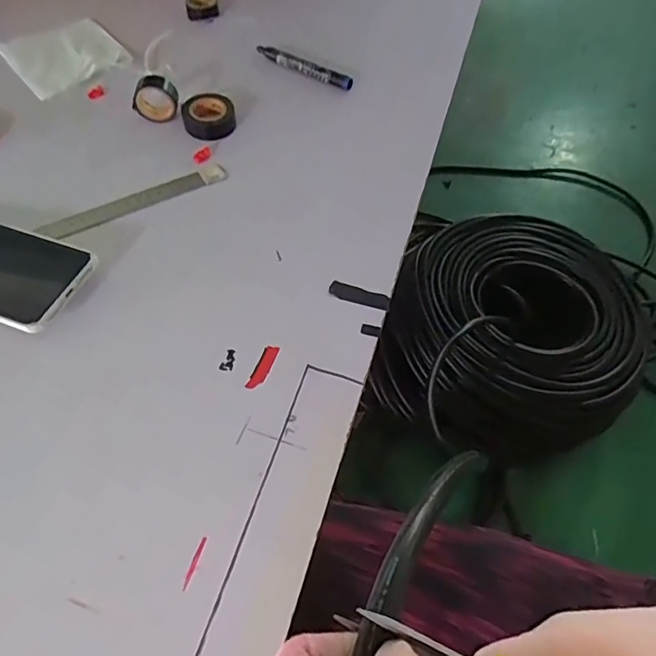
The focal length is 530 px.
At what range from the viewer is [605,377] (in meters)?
0.985

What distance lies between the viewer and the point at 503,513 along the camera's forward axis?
1.038 metres

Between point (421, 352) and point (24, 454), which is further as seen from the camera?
point (421, 352)

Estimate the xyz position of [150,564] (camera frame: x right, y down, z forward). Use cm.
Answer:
(-17.6, 23.5, 53.4)

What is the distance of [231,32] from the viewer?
649mm

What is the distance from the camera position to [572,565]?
16.55 inches

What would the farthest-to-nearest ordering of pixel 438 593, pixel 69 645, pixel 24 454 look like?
pixel 24 454, pixel 69 645, pixel 438 593

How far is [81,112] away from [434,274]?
738 mm

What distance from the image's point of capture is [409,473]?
41.74 inches

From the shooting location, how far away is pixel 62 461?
21.39 inches

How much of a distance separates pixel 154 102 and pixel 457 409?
75.8cm

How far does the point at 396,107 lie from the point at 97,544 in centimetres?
128.6

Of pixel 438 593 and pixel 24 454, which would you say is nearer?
pixel 438 593

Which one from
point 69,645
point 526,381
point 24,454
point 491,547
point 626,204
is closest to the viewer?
point 491,547

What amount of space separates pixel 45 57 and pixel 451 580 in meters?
0.664

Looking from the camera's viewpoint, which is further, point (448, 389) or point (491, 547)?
point (448, 389)

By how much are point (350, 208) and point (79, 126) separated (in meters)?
0.421

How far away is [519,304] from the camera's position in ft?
3.522

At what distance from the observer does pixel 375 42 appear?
3.886ft

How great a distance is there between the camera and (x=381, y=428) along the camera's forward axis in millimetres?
1080

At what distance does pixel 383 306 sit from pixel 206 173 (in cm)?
22.1

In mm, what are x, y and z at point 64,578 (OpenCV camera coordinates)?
(-249, 237, 509)

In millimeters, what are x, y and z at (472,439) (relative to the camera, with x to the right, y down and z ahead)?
(286, 219, 1036)
